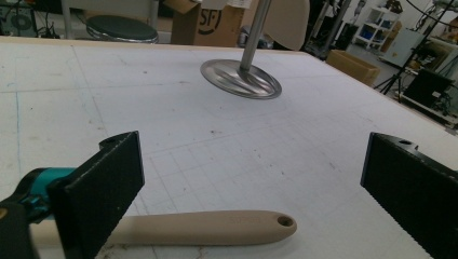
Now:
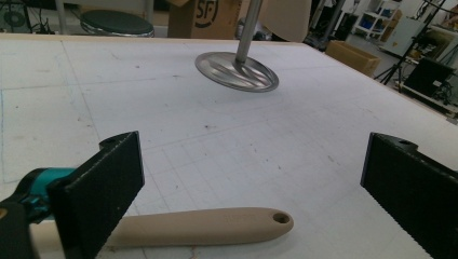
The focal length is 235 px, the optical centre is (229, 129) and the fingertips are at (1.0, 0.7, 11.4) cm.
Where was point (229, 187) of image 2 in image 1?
[234, 190]
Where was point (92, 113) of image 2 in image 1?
[102, 116]
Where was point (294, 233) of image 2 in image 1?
[297, 236]
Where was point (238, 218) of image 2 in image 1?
[244, 220]
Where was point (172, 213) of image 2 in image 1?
[180, 213]
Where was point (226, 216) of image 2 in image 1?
[232, 218]
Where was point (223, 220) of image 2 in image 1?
[229, 222]
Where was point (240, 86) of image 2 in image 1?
[243, 93]
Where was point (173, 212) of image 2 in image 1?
[181, 212]
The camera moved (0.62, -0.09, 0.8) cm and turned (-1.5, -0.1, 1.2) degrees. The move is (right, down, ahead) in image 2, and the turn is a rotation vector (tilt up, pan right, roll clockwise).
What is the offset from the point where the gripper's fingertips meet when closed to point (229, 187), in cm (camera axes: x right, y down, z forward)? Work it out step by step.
Match in image 1: (234, 190)
Lens distortion: small
Corrected for the turn = (234, 190) rotated by (1.5, 0.1, -1.2) degrees = (236, 183)
Parallax in x = 236 - 229 = 7 px, too small to triangulate
Depth by eye ~ 20.3 cm
Right of the camera = (x - centre x) * depth / focal length = (229 - 229) * 20.3 / 235 = 0.0 cm
Down from the camera = (y - centre y) * depth / focal length = (187 - 129) * 20.3 / 235 = 5.0 cm
Offset = (right, down, depth) - fingertips = (0.0, 5.0, 20.3) - (1.0, 0.7, 11.4) = (-1.0, 4.3, 8.9) cm
Between the fingers? no
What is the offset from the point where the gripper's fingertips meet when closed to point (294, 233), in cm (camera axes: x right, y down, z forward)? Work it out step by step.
Match in image 1: (297, 236)
Lens distortion: small
Corrected for the turn = (297, 236) rotated by (1.5, 0.1, -1.2) degrees = (299, 227)
Parallax in y = 227 - 233 = -6 px, too small to triangulate
Depth by eye ~ 18.2 cm
Right of the camera = (x - centre x) * depth / focal length = (294 - 229) * 18.2 / 235 = 5.0 cm
Down from the camera = (y - centre y) * depth / focal length = (233 - 129) * 18.2 / 235 = 8.1 cm
Offset = (right, down, depth) - fingertips = (5.0, 8.1, 18.2) - (1.0, 0.7, 11.4) = (4.0, 7.4, 6.8) cm
Between the fingers? no
